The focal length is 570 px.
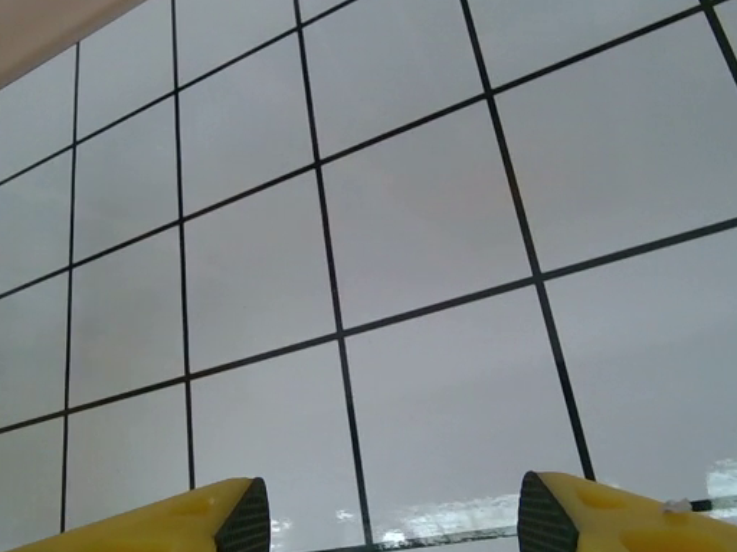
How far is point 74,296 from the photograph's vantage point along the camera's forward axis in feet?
1.257

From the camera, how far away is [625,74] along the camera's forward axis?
10.08 inches

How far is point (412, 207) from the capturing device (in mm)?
286

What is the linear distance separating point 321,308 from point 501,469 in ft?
0.390

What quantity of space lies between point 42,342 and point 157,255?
0.360 ft

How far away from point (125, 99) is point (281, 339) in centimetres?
23.7

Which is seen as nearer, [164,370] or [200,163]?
[164,370]

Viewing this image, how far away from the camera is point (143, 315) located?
35.0 cm

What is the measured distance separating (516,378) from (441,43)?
18.2cm

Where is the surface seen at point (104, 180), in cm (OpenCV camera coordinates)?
(-18.5, -6.7, 40.2)

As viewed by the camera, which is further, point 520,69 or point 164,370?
point 164,370

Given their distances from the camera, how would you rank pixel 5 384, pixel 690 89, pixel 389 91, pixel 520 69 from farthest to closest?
1. pixel 5 384
2. pixel 389 91
3. pixel 520 69
4. pixel 690 89

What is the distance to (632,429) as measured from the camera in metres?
0.215

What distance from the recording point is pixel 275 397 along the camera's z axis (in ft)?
0.956

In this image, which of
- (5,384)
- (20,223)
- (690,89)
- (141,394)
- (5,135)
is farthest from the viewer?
(5,135)

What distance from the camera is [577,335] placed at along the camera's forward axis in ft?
0.769

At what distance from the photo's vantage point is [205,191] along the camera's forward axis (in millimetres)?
355

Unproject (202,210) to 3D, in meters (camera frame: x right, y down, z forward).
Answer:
(-0.102, -0.040, 0.352)

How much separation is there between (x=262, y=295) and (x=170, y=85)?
0.183 m

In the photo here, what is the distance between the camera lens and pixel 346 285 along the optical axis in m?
0.291

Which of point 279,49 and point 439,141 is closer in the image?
point 439,141

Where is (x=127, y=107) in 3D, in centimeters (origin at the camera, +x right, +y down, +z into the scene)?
(-17.3, -12.1, 41.3)

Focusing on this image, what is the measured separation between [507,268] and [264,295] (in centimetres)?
13.3
